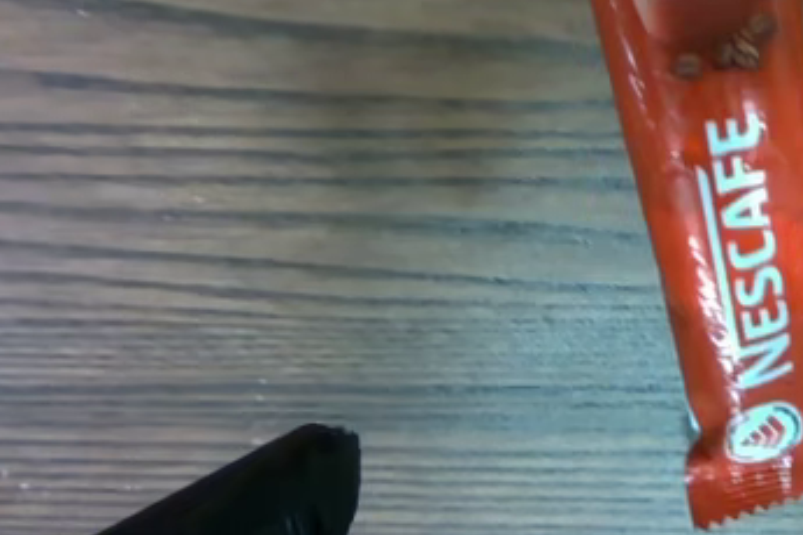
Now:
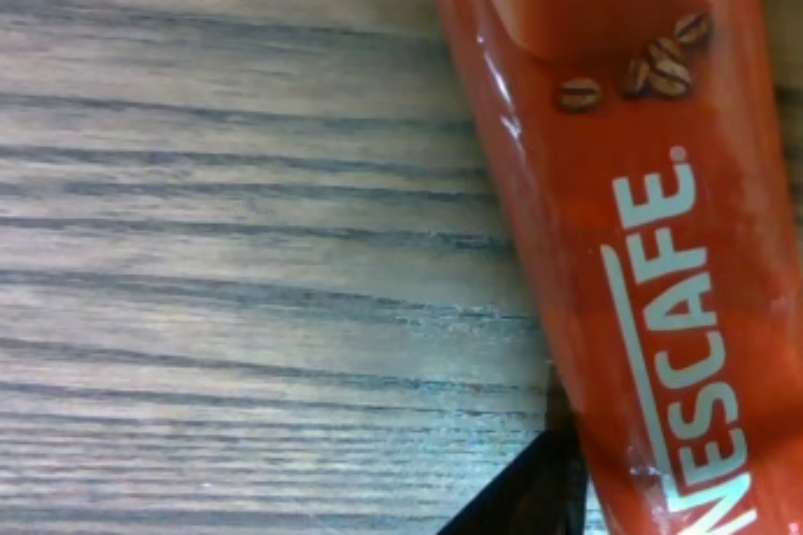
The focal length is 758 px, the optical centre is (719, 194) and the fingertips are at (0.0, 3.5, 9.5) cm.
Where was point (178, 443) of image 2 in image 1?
[356, 325]
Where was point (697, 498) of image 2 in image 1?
[752, 350]
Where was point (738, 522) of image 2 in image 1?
[780, 370]
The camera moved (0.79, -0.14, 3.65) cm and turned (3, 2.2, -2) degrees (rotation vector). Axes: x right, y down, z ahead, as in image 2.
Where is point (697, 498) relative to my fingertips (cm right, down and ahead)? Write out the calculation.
In image 1: (752, 350)
Lens distortion: small
Without the rotation = (752, 350) rotated by (-3, -2.2, 2) degrees = (717, 392)
Parallax in y = 392 - 498 = -106 px
Pixels from centre = 392 - 194 = 198 px
Depth = (focal length * move down - pixels from centre * move ahead) / parallax = (758 * (-0.14) - 198 * 3.65) / (-106) = (-106.12 - 722.7) / (-106) = -828.82 / (-106) = 7.8 cm
Right of the camera = (x - centre x) * depth / focal length = (697 - 719) * 7.8 / 758 = -0.2 cm
Down from the camera = (y - centre y) * depth / focal length = (498 - 194) * 7.8 / 758 = 3.1 cm
Offset = (right, down, depth) - fingertips = (-0.2, 3.1, 7.8) - (0.0, 3.5, 9.5) = (-0.2, -0.4, -1.7) cm
Between the fingers? yes
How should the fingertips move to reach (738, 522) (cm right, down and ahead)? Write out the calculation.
In image 1: (780, 370)
Lens distortion: small
Without the rotation = (780, 370) rotated by (-3, -2.2, 2) degrees = (744, 413)
Parallax in y = 413 - 522 = -109 px
Pixels from centre = 413 - 194 = 219 px
Depth = (focal length * move down - pixels from centre * move ahead) / parallax = (758 * (-0.14) - 219 * 3.65) / (-109) = (-106.12 - 799.35) / (-109) = -905.47 / (-109) = 8.3 cm
Right of the camera = (x - centre x) * depth / focal length = (738 - 719) * 8.3 / 758 = 0.2 cm
Down from the camera = (y - centre y) * depth / focal length = (522 - 194) * 8.3 / 758 = 3.6 cm
Offset = (right, down, depth) - fingertips = (0.2, 3.6, 8.3) - (0.0, 3.5, 9.5) = (0.2, 0.1, -1.2) cm
Between the fingers? yes
